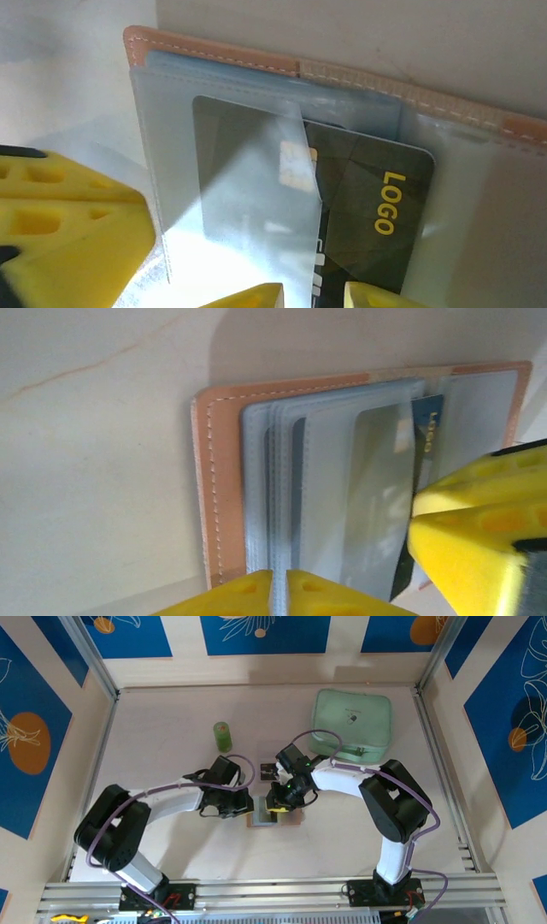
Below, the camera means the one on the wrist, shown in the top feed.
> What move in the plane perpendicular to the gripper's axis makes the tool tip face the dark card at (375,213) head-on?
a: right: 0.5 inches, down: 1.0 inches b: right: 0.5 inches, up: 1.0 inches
b
